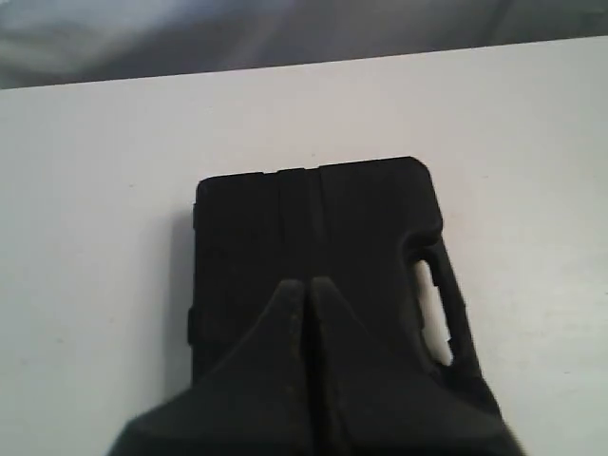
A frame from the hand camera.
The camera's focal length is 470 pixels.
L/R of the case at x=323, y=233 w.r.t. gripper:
right
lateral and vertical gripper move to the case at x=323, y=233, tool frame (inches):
right: 0.6, then down: 3.4
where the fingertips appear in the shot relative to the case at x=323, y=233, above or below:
below
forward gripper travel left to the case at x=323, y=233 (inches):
10.2
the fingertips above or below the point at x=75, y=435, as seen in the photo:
above
